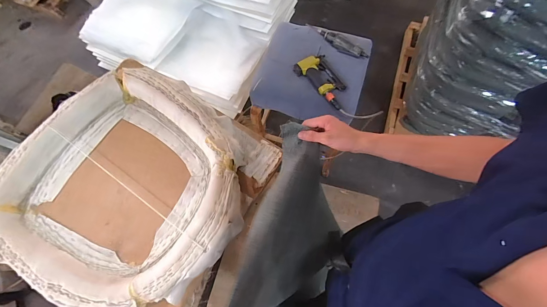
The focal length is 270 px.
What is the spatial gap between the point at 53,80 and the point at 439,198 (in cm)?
252.7

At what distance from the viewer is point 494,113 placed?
1285 mm

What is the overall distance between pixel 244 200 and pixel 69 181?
466 mm

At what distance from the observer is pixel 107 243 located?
648mm

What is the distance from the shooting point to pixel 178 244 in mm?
590

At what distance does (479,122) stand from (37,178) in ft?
5.927

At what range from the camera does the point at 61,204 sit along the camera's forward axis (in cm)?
68.3

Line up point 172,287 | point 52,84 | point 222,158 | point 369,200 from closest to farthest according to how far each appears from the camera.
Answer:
point 172,287 < point 222,158 < point 369,200 < point 52,84

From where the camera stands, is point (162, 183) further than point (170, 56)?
No

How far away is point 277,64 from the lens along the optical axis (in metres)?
1.199

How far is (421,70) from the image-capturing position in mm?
1430

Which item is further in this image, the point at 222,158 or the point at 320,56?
the point at 320,56

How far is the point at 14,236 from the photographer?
621 millimetres

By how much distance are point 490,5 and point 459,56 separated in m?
0.215

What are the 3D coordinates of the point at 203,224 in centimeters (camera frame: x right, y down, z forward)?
(-15.6, 15.8, 59.8)

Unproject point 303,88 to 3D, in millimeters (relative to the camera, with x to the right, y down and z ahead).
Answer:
(122, -267, 1105)

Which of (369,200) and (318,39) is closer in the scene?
(318,39)

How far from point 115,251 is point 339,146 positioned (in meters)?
0.579

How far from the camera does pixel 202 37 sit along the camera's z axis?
167.9 cm

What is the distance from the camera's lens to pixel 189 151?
0.721 m

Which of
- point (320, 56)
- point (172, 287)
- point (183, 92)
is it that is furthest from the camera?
point (320, 56)

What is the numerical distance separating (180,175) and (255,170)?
0.196 meters

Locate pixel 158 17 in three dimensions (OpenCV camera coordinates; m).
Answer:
(-0.798, -0.948, 1.864)
